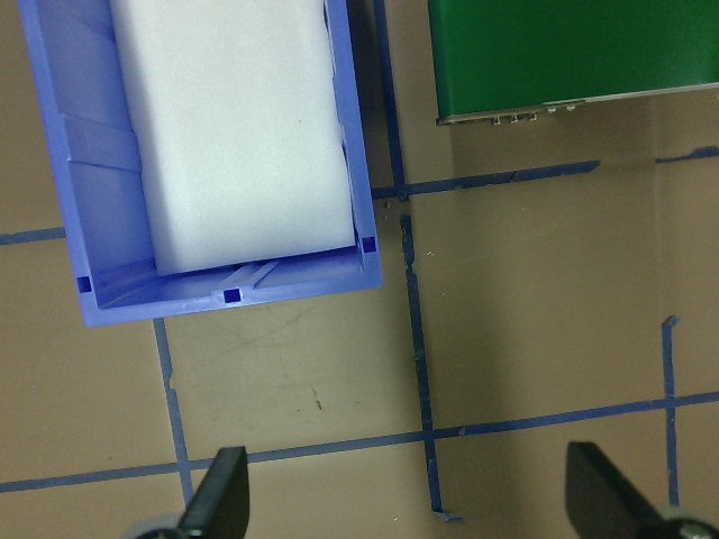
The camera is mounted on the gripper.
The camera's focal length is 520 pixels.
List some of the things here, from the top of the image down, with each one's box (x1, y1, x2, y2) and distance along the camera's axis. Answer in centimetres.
- white foam sheet: [111, 0, 355, 275]; 43.2 cm
- blue plastic bin: [19, 0, 382, 327]; 36.4 cm

